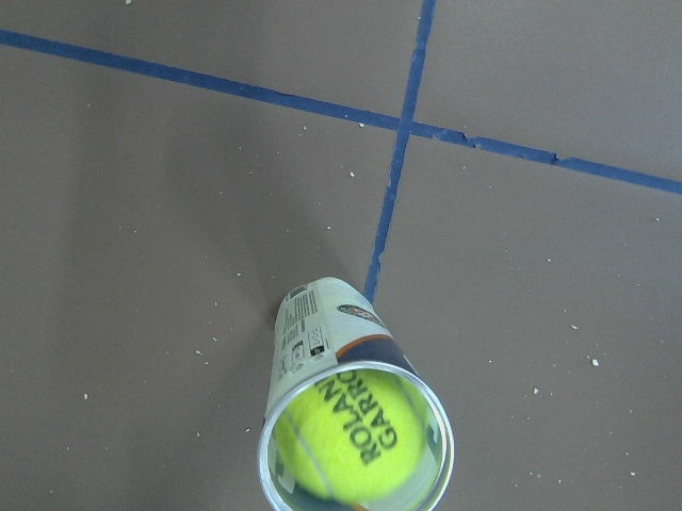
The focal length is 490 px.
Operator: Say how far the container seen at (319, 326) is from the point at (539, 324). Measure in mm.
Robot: Roughly 245 mm
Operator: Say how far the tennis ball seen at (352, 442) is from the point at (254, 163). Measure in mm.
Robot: Roughly 230 mm
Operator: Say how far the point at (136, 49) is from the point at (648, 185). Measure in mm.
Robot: Roughly 415 mm
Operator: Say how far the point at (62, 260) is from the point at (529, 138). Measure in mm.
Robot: Roughly 372 mm
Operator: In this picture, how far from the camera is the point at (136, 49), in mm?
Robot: Roughly 355 mm
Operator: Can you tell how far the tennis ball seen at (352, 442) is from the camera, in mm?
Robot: Roughly 217 mm
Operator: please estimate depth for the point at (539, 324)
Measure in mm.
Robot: Roughly 417 mm
